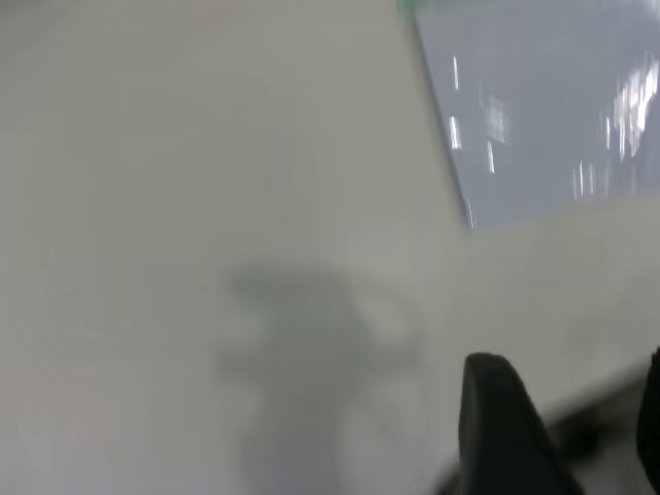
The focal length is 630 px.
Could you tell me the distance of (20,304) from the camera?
550 millimetres

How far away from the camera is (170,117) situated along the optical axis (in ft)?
1.837

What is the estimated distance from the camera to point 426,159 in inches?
22.24

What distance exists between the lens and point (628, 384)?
0.563 m

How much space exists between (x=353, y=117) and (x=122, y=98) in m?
0.203

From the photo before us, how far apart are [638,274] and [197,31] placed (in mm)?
445

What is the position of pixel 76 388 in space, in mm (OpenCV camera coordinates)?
(-224, 115, 548)

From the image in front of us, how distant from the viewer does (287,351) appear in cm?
55.5

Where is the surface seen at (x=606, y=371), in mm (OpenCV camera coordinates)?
(238, 103, 563)

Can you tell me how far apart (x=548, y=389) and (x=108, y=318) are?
0.389 meters

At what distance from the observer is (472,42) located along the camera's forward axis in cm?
56.7

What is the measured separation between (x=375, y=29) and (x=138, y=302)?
12.58 inches

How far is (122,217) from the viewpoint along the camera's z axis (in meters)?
0.555

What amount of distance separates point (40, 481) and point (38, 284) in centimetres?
16.9

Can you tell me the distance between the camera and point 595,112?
1.849 ft

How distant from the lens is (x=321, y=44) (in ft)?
1.852

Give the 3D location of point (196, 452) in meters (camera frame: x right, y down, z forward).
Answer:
(-0.121, 0.171, 0.550)

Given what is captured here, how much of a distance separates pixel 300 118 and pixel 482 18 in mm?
184
